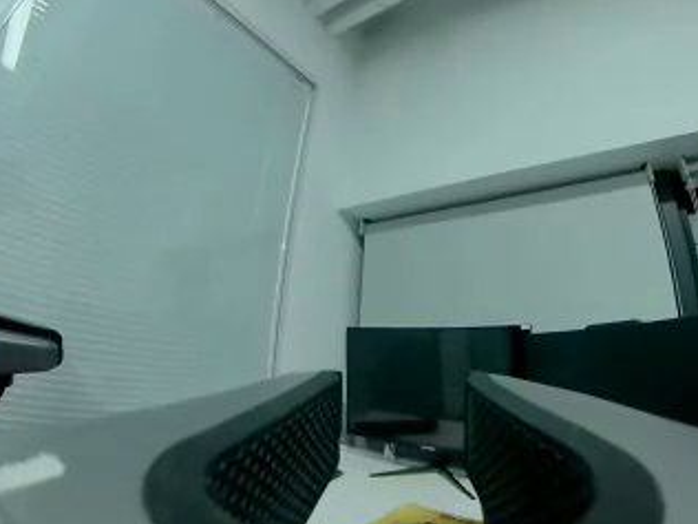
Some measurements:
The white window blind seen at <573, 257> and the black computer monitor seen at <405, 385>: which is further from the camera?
white window blind
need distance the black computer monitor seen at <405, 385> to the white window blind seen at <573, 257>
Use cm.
72.3
